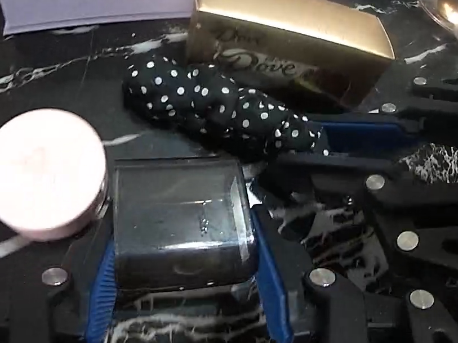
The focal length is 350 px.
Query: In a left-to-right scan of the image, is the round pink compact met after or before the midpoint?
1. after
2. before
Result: 2.
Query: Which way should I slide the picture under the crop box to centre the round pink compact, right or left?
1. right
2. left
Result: 1.
